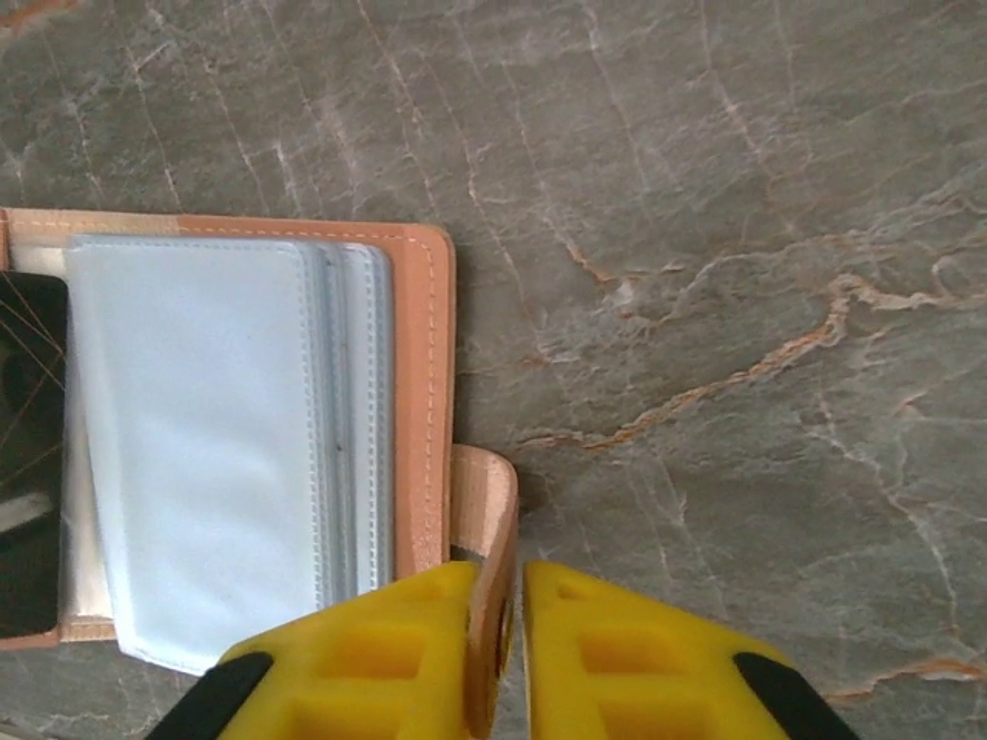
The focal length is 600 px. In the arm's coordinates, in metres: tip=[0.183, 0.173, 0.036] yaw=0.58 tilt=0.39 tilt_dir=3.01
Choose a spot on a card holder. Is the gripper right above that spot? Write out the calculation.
Card holder: at (210, 358)
Going straight down, the gripper lands at: (540, 522)
Gap right in the image ≈ -0.062 m
Gap up in the image ≈ 0.032 m
Image right, in the arm's axes = (cos(yaw), sin(yaw)) = (cos(0.58), sin(0.58)) = (0.836, 0.548)
Image up, in the arm's axes = (-sin(yaw), cos(yaw)) = (-0.548, 0.836)
Move = gap right * image right + gap up * image up = -0.062 * (0.836, 0.548) + 0.032 * (-0.548, 0.836) = (-0.069, -0.007) m
Goal = tip + move = (0.183, 0.173) + (-0.069, -0.007) = (0.114, 0.166) m
Length of the move = sqrt((-0.069)^2 + (-0.007)^2) = 0.069 m
Lined up (within 0.02 m)? 0.069 >= 0.02, so no
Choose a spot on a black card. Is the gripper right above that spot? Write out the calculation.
Black card: at (33, 299)
Going straight down, the gripper lands at: (540, 522)
Gap right in the image ≈ -0.106 m
Gap up in the image ≈ 0.042 m
Image right, in the arm's axes = (cos(yaw), sin(yaw)) = (cos(0.58), sin(0.58)) = (0.836, 0.548)
Image up, in the arm's axes = (-sin(yaw), cos(yaw)) = (-0.548, 0.836)
Move = gap right * image right + gap up * image up = -0.106 * (0.836, 0.548) + 0.042 * (-0.548, 0.836) = (-0.112, -0.023) m
Goal = tip + move = (0.183, 0.173) + (-0.112, -0.023) = (0.071, 0.150) m
Length of the move = sqrt((-0.112)^2 + (-0.023)^2) = 0.114 m
Lined up (within 0.02 m)? 0.114 >= 0.02, so no
